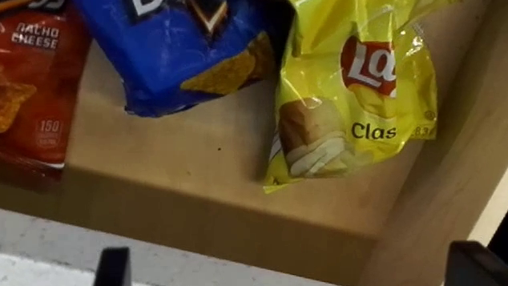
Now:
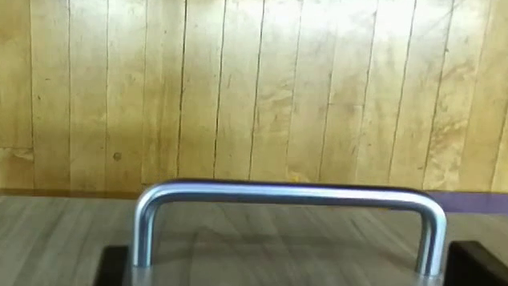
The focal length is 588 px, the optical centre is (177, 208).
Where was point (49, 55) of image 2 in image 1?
out of view
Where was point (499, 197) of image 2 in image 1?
hidden
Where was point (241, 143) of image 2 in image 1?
out of view
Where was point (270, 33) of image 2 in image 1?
out of view
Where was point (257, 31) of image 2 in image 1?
out of view
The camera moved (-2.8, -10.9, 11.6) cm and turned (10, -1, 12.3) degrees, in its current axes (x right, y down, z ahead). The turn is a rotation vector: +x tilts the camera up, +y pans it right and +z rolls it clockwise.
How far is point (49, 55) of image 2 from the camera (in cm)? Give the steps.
In image 1: out of view, so can't triangulate
Depth: about 84.8 cm
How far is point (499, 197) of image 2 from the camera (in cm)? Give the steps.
In image 1: hidden, so can't triangulate
Depth: about 91.5 cm
